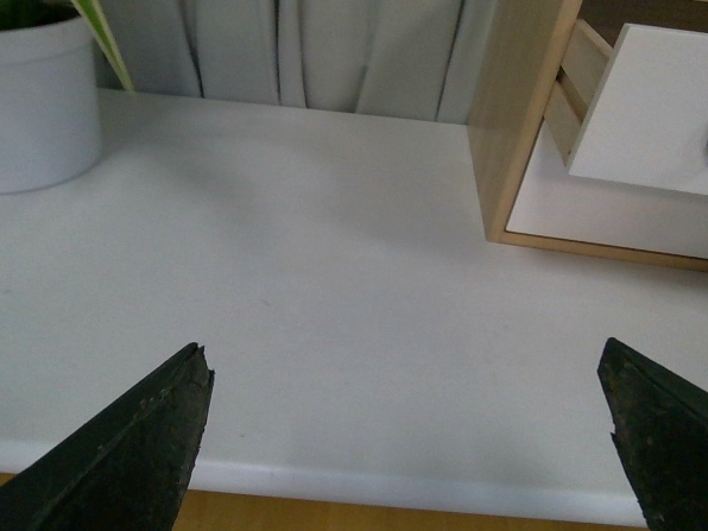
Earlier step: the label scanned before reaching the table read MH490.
Could you check which is nearer to the camera, the white pot at (26, 107) or point (245, 373)? -> point (245, 373)
need distance the white pot at (26, 107) to point (206, 182) -> 6.1 inches
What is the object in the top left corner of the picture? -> A plant in a white pot
I'd like to know the distance between point (421, 131) and point (131, 273). -> 16.1 inches
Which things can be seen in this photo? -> A potted plant, a white tabletop, a grey curtain, a wooden unit with an open white-fronted drawer, and two dark gripper fingers.
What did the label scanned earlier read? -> MH490
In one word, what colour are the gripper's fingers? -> Black
